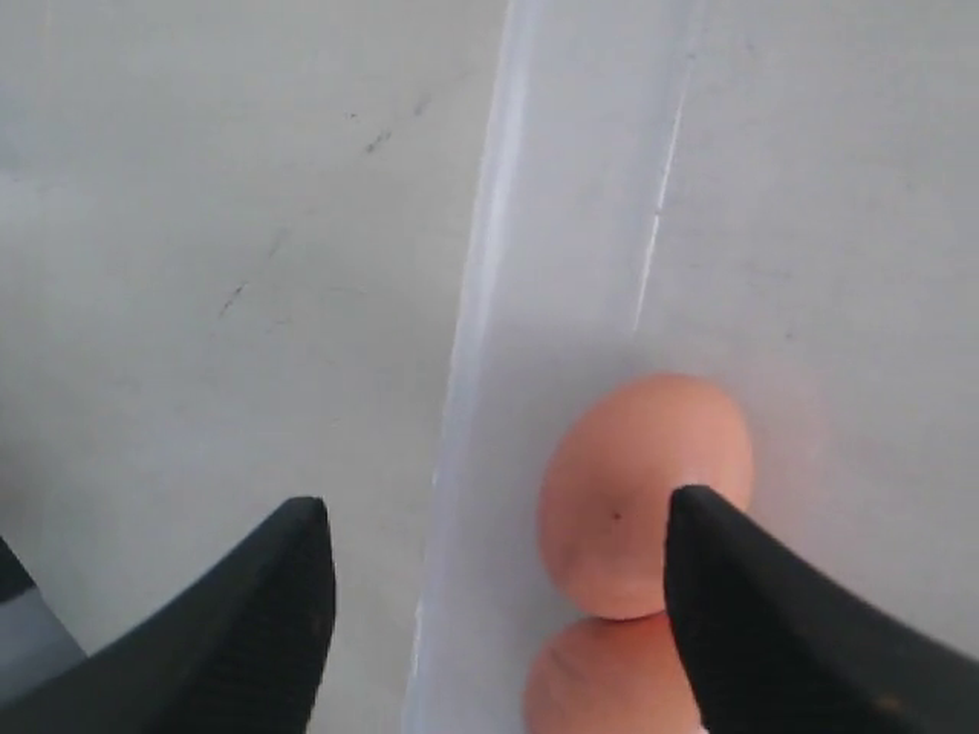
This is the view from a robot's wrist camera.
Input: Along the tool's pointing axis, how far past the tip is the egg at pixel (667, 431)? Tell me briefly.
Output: Still 37 millimeters.
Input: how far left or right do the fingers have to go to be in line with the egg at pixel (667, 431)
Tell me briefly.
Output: 36 millimeters to the right to line up with the egg at pixel (667, 431).
